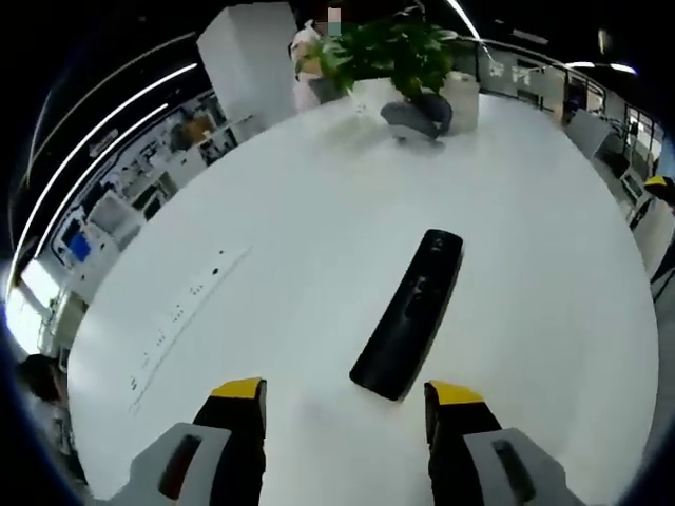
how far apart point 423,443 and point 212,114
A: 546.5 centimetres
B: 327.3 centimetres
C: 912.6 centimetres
B: 327.3 centimetres
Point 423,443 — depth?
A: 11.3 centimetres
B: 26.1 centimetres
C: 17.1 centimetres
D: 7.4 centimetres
A: 11.3 centimetres
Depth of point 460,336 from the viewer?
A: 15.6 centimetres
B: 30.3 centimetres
A: 15.6 centimetres
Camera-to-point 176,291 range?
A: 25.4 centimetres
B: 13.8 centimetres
A: 25.4 centimetres
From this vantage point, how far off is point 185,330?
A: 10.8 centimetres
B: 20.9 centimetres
B: 20.9 centimetres
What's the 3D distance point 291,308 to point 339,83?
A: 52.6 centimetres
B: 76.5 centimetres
A: 52.6 centimetres
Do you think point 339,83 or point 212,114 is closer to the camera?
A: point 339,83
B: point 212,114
A: point 339,83
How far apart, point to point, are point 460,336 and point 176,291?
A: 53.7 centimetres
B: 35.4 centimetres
B: 35.4 centimetres
